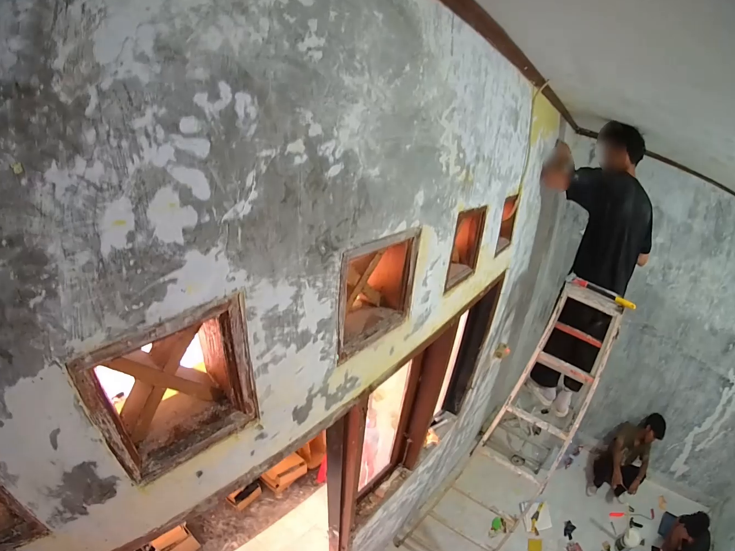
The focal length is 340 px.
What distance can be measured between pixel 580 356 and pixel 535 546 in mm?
1699

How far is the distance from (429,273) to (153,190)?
57.2 cm

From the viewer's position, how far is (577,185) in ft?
4.215

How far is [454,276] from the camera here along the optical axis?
861 millimetres

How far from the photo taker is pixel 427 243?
65.3 cm

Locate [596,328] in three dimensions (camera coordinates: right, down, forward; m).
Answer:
(1.248, 0.270, 1.519)

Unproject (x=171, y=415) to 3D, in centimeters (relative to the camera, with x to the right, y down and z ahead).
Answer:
(-26.3, 18.6, 37.1)

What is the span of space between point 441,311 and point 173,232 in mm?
688

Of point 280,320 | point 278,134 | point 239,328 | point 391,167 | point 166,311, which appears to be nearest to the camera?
point 166,311

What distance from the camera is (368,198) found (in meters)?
0.457

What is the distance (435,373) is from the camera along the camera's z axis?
44.26 inches

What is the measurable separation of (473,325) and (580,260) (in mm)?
675

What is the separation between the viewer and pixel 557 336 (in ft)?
5.770

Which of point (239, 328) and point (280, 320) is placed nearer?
point (239, 328)

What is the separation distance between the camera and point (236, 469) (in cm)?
42.3

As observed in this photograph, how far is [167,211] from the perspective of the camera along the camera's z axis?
244 millimetres

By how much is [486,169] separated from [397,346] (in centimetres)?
48.7

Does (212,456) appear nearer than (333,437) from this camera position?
Yes

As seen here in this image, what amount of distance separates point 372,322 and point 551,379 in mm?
1823

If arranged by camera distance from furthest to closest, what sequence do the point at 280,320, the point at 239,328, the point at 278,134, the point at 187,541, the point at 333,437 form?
the point at 187,541 > the point at 333,437 > the point at 280,320 > the point at 239,328 > the point at 278,134

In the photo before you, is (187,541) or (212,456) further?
(187,541)

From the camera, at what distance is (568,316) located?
158.6 cm

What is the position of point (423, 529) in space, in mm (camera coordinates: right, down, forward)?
(446, 1903, 2003)
